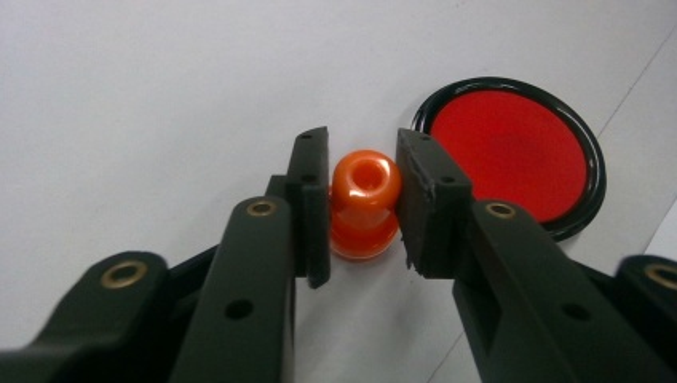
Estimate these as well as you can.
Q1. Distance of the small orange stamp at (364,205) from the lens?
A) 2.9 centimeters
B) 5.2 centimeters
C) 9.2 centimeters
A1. C

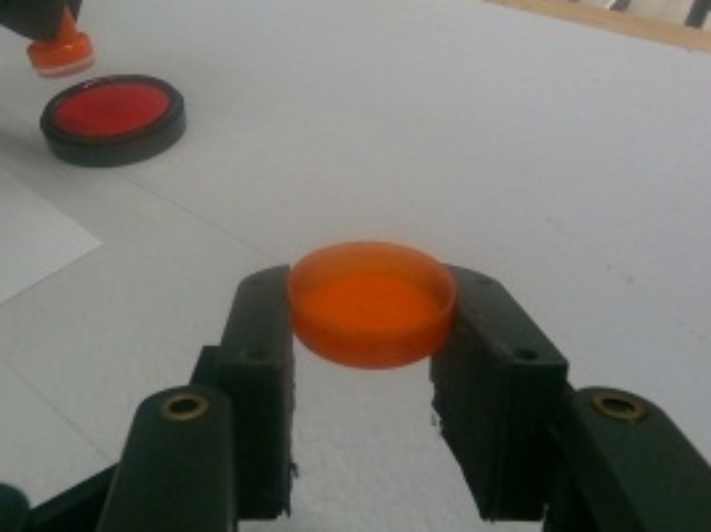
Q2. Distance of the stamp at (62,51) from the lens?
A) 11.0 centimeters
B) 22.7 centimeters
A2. B

